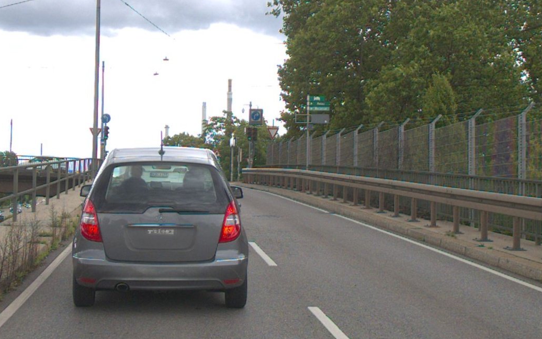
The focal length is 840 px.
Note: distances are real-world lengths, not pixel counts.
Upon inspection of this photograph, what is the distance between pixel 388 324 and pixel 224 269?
1593 millimetres

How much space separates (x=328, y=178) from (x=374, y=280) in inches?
658

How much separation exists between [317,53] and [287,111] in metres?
13.1

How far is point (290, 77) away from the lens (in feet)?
139

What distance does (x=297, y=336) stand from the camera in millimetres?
7263

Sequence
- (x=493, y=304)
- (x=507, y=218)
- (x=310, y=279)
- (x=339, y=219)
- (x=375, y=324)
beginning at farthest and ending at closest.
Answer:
1. (x=339, y=219)
2. (x=507, y=218)
3. (x=310, y=279)
4. (x=493, y=304)
5. (x=375, y=324)

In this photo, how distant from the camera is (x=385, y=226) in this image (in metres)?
18.6

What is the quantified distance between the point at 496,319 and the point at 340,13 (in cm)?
2708

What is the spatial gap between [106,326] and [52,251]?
4.87 meters

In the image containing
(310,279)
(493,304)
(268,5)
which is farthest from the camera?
(268,5)

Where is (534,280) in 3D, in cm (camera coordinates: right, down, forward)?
(333, 133, 1110)

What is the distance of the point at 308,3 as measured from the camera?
1891 inches

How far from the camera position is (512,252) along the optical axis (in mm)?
12701

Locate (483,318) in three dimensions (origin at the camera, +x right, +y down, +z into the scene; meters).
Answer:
(2.02, 1.36, 8.35)

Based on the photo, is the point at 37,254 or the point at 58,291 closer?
the point at 58,291

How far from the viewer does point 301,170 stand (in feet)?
105

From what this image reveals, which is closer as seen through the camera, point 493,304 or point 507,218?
point 493,304

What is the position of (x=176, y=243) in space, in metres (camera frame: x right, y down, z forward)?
(-0.89, 0.66, 7.88)

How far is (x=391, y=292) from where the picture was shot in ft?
32.2

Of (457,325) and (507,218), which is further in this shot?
(507,218)

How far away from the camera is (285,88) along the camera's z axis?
42.8m

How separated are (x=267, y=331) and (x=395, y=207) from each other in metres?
15.3

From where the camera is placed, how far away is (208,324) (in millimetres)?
7701
